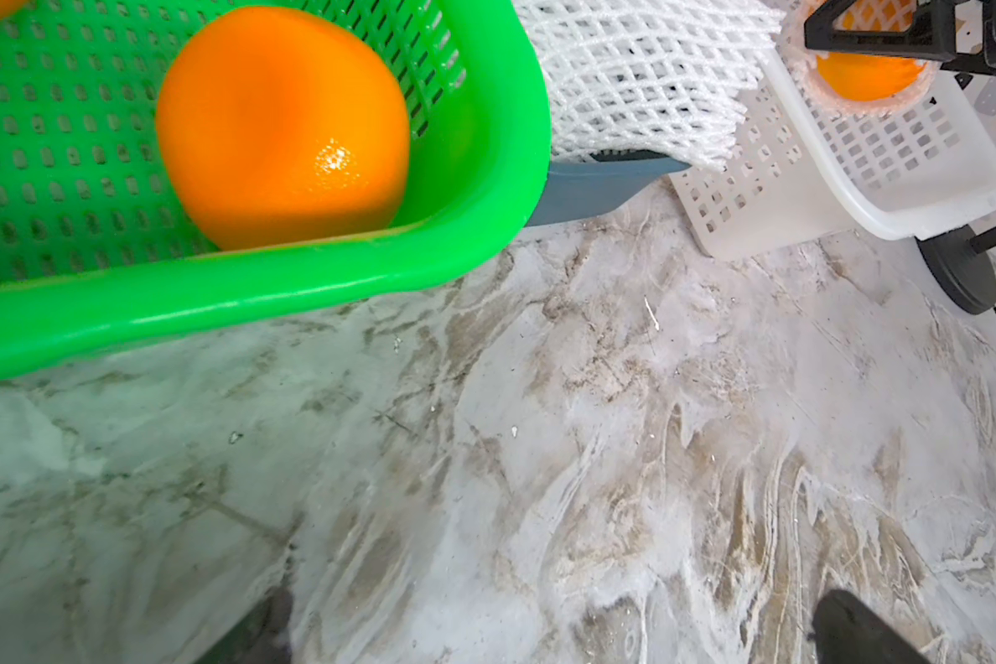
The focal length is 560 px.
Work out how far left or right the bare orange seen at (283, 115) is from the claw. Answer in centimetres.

Left: 7.2 cm

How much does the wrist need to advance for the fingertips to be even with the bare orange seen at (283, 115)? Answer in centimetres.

9.6 cm

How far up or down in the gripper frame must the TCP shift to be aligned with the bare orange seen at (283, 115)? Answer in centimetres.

Up: 6.2 cm

